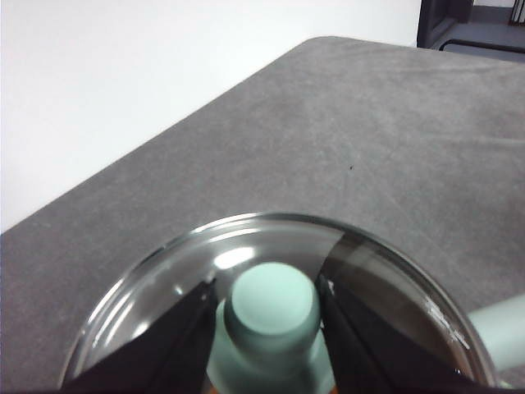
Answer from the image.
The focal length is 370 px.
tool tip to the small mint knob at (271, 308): 10 mm
